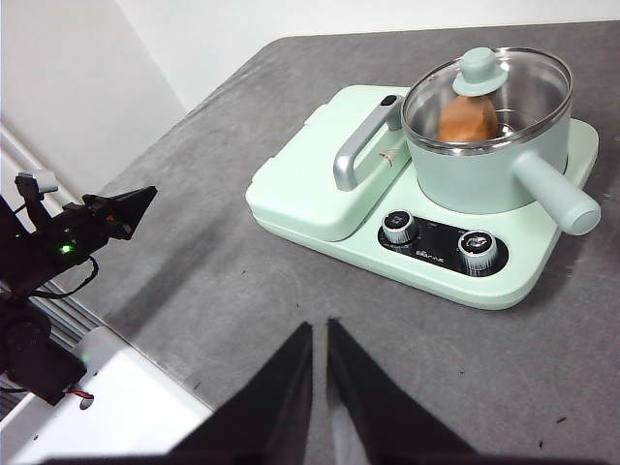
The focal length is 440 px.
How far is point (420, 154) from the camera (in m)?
0.435
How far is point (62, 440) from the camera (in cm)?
50.5
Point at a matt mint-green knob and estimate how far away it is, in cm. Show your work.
Pixel: (480, 77)
Endpoints: (463, 55), (488, 93)
Apparent span = sqrt((488 - 463)^2 + (93 - 55)^2) = 45 px
Actual span: about 4.1 cm
Depth = focal length * actual span / apparent span = 440 * 4.1 / 45 = 40.1 cm
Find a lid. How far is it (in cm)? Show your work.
Pixel: (528, 81)
Endpoints: (405, 101), (570, 101)
Apparent span = 570 - 405 = 165 px
Actual span: about 15.0 cm
Depth = focal length * actual span / apparent span = 440 * 15.0 / 165 = 40.0 cm
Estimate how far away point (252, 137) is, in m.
0.823
